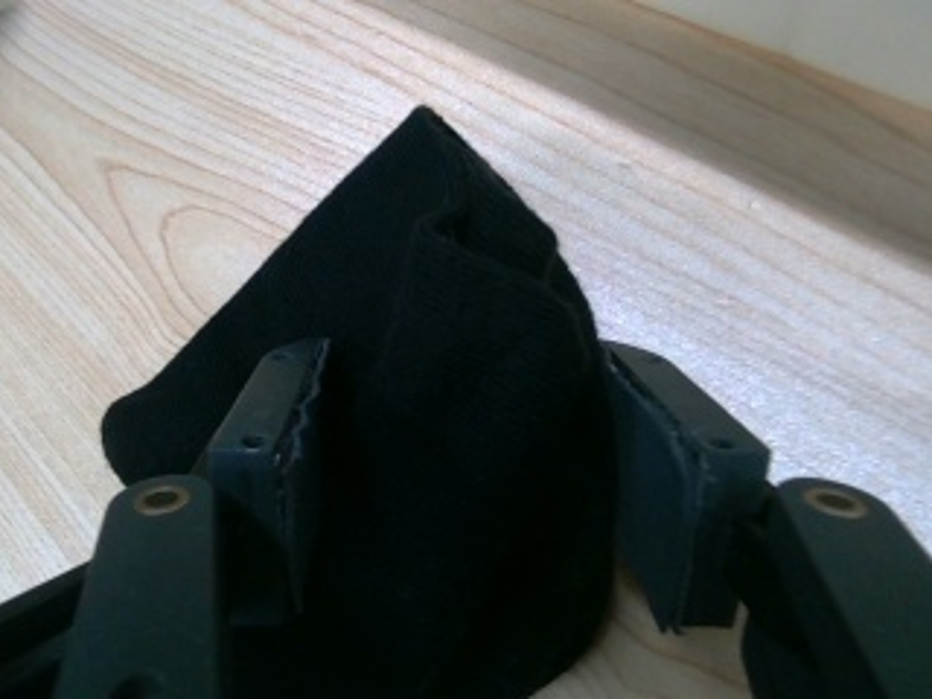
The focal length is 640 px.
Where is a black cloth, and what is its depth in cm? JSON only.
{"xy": [455, 592], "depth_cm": 8.8}
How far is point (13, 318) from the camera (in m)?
0.168
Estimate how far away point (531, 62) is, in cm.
13.5
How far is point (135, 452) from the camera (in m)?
0.126
